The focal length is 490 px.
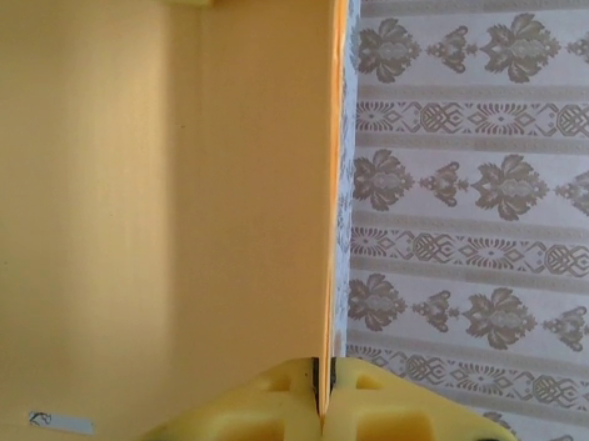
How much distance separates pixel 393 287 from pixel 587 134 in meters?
0.26

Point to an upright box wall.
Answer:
[273, 148]

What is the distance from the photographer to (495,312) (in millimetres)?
520

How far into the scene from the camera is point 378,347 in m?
0.57

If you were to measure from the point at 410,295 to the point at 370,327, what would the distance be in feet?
0.20

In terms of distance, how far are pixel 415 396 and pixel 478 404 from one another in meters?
0.53

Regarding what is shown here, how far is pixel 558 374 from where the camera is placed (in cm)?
50.5

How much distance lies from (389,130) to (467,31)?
129 mm

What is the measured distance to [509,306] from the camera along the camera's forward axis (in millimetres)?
514

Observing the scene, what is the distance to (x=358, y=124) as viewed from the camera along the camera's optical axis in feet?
1.78

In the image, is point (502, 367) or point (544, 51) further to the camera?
point (502, 367)

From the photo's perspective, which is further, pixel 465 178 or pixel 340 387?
pixel 465 178

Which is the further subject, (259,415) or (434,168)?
(434,168)

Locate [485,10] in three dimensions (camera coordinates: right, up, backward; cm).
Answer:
(19.6, 21.5, -48.0)

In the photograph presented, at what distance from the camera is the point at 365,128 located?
541 millimetres

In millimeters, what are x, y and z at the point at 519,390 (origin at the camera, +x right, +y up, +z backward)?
(243, -183, -522)

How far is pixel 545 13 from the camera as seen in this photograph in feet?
1.51

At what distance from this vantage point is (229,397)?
0.08 metres
